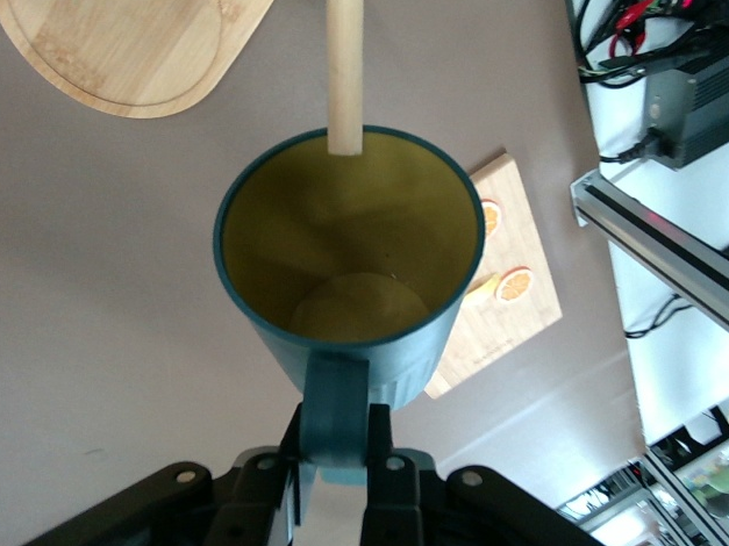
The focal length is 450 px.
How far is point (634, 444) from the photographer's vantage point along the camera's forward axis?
1.313m

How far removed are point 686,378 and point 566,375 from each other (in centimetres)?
49.9

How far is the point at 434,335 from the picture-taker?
0.421 feet

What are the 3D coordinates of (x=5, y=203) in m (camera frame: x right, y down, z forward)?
(-0.271, -0.052, 0.341)

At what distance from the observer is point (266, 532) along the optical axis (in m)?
0.086

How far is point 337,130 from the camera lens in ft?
0.458

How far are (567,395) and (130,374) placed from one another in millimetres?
815

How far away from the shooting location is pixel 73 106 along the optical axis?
0.317m

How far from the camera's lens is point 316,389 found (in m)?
0.121

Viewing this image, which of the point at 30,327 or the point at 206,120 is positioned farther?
the point at 30,327

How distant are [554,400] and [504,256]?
1.645ft

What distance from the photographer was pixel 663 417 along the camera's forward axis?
125.6 cm

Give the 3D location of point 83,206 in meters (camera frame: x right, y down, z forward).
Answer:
(-0.226, -0.054, 0.361)

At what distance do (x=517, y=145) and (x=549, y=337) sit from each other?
0.391 m

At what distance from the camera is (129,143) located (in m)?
0.345

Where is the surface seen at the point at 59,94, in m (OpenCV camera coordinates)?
(-0.210, -0.123, 0.311)

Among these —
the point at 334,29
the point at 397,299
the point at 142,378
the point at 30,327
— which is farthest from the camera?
the point at 142,378

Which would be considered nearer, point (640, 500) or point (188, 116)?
point (188, 116)

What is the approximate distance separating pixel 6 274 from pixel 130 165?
14.4 centimetres

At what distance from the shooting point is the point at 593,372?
89.5 cm

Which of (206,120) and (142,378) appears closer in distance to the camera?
(206,120)

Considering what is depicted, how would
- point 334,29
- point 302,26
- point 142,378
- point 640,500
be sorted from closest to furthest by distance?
1. point 334,29
2. point 302,26
3. point 142,378
4. point 640,500

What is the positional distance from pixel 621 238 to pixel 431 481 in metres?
0.471
